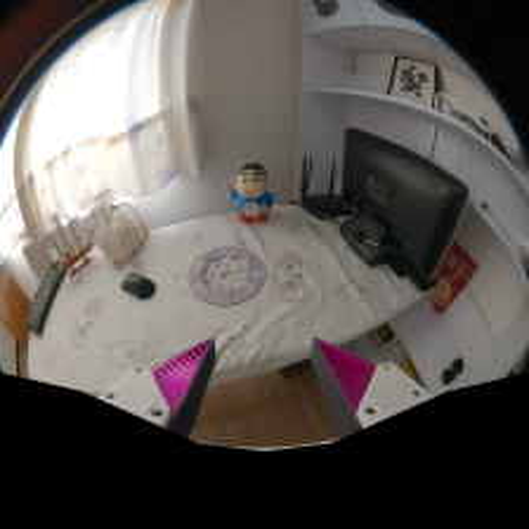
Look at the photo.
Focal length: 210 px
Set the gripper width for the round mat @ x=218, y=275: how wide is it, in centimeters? It measures about 22.5 cm.
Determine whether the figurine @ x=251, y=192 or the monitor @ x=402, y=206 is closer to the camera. It looks like the monitor is nearer.
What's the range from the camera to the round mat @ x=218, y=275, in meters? Roughly 0.574 m.
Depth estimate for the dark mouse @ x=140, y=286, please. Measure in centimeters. Its depth is about 49.6 cm.
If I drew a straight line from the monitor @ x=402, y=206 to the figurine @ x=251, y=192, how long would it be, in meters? I'd say 0.471 m.
